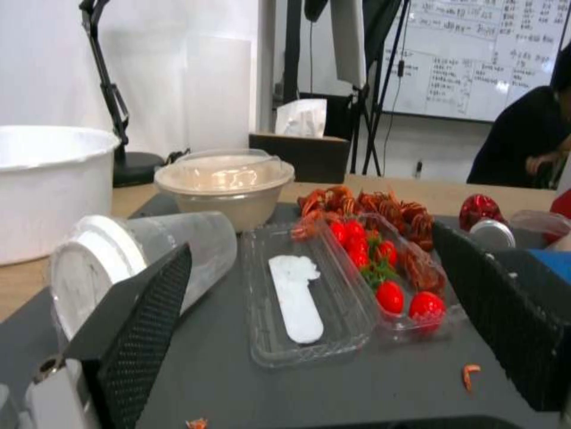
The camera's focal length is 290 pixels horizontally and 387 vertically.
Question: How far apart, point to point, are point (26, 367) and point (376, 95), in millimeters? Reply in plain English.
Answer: Taking depth into account, point (26, 367) and point (376, 95) are 2408 mm apart.

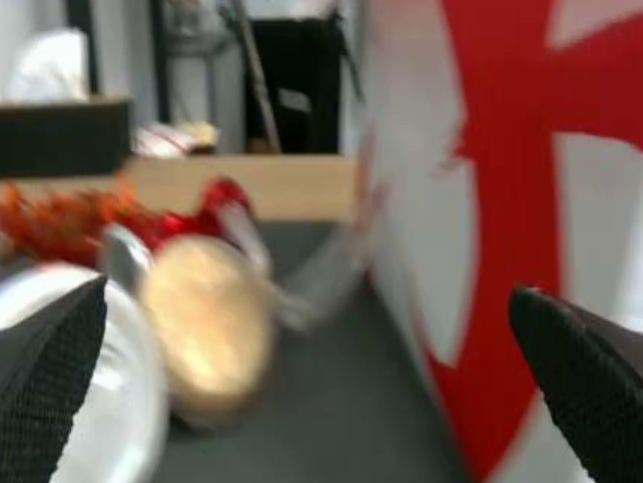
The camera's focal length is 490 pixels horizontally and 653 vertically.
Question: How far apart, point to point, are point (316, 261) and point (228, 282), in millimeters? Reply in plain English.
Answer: Taking depth into account, point (316, 261) and point (228, 282) are 177 mm apart.

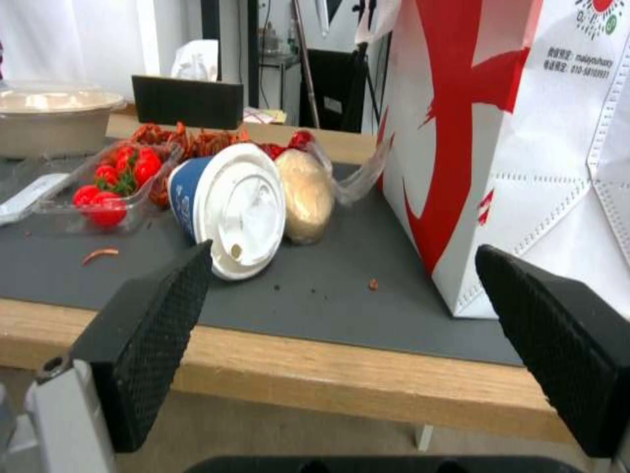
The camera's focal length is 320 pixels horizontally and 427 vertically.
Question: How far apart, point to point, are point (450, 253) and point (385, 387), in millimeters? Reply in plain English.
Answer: Taking depth into account, point (450, 253) and point (385, 387) are 107 mm apart.

